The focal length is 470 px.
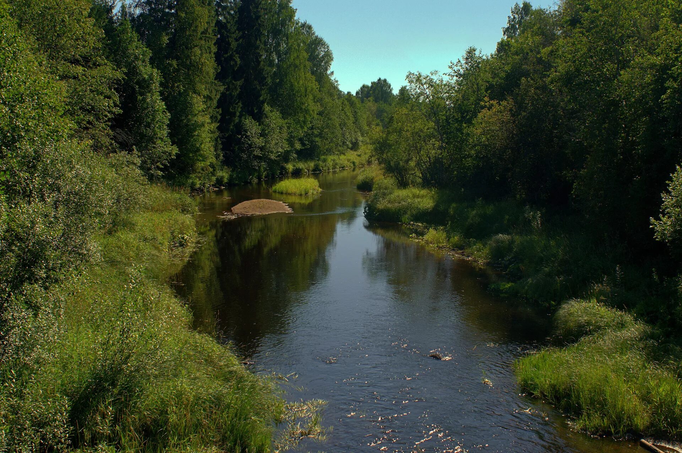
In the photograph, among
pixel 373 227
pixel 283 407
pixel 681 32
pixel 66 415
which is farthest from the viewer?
pixel 373 227

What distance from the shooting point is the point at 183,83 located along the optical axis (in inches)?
1545

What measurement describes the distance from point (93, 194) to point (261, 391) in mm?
7595

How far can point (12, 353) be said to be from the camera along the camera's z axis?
7297 mm

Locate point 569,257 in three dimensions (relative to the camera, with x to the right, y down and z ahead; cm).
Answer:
(848, 113, 1752)

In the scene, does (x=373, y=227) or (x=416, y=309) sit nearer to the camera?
(x=416, y=309)

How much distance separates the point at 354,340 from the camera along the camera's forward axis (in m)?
13.8

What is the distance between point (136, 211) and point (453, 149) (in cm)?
2204

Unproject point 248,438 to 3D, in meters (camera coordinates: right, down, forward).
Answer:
(-1.62, 3.73, 8.30)

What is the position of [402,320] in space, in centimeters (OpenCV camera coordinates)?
(202, 307, 1541)

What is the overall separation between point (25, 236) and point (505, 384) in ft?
35.4

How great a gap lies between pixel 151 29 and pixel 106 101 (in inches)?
658

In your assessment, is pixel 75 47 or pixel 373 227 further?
pixel 373 227

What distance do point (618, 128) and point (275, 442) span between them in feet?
49.8

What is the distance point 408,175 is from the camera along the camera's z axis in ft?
131

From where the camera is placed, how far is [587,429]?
9273mm

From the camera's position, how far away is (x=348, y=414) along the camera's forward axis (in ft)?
32.4

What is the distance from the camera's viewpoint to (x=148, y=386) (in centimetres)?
803

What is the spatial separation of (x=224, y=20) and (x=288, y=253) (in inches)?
1464

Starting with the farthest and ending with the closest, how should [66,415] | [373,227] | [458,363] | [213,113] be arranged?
[213,113]
[373,227]
[458,363]
[66,415]

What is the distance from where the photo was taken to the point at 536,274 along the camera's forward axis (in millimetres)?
18234

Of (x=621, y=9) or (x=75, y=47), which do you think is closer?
(x=621, y=9)

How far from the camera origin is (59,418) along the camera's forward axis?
6887 mm
